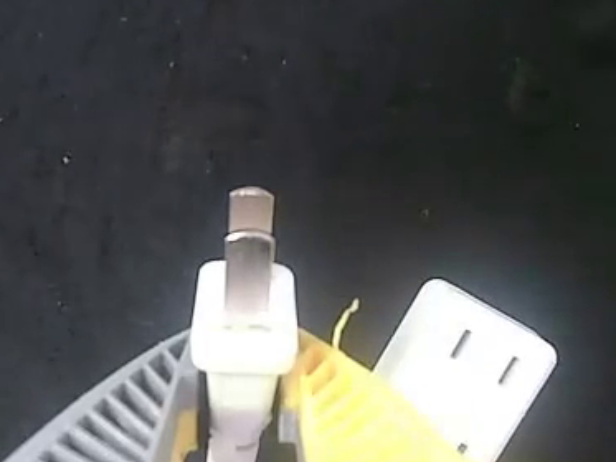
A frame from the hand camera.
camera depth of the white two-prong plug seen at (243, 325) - 11.4cm
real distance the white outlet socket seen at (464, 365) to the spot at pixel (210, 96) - 8.6cm
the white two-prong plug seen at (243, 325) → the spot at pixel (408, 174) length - 8.3cm
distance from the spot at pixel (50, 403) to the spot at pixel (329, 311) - 6.9cm
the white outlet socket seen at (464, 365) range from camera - 16.4cm
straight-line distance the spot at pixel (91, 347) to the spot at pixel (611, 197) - 13.1cm
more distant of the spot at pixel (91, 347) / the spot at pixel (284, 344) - the spot at pixel (91, 347)
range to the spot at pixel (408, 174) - 18.3cm
